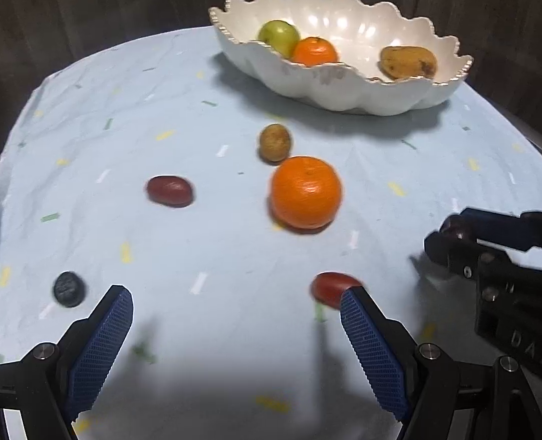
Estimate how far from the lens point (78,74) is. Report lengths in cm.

31.2 centimeters

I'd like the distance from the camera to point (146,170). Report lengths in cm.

21.5 centimeters

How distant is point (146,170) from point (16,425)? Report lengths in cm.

20.0 centimeters

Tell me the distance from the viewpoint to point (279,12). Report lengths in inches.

13.7 inches

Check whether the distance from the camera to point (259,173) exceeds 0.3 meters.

no

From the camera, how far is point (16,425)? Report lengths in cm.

9.5 centimeters

